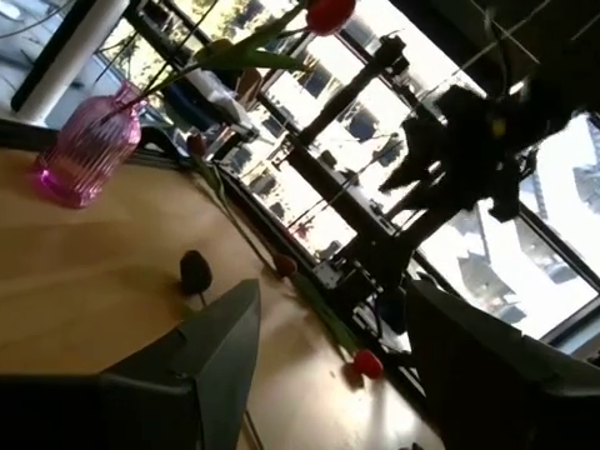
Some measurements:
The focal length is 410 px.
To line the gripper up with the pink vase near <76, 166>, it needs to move 20.7 cm left.
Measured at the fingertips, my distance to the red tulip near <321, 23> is 30.0 cm.
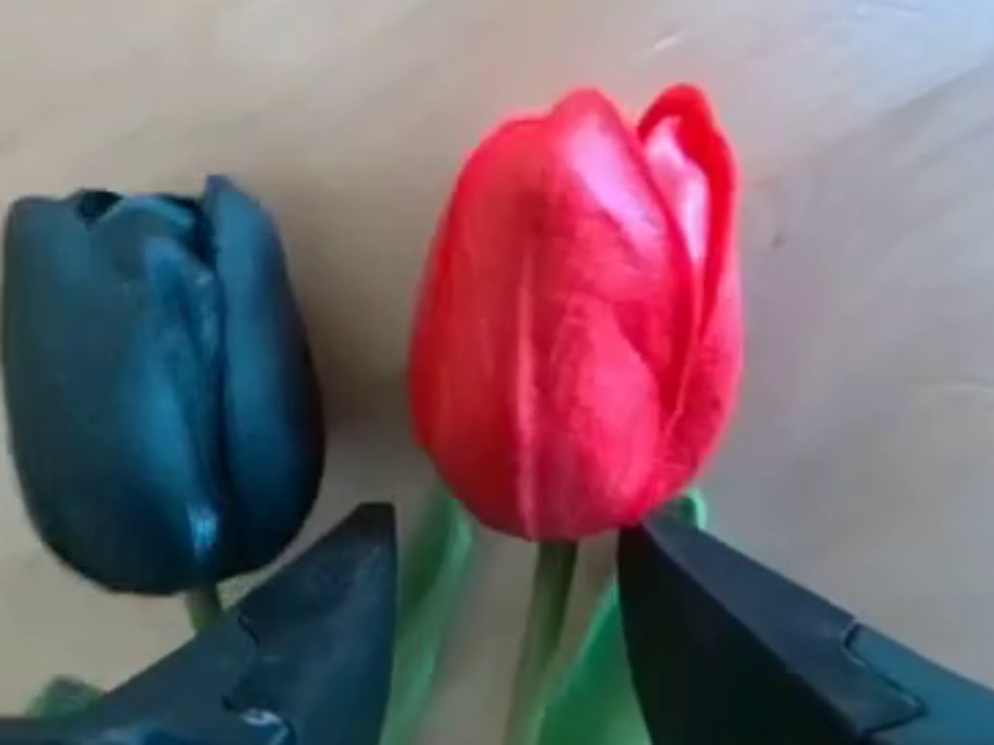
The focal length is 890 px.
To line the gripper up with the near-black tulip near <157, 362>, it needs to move 3.3 cm left.
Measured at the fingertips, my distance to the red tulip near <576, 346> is 3.8 cm.
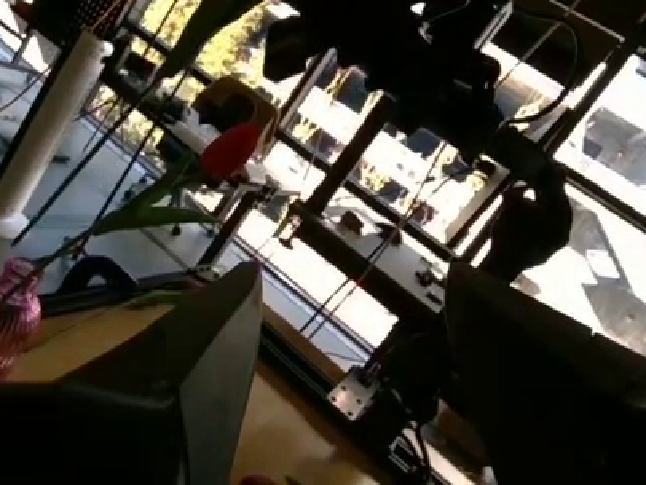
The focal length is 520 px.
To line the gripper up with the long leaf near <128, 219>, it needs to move 13.1 cm left.
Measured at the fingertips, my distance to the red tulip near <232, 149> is 24.7 cm.
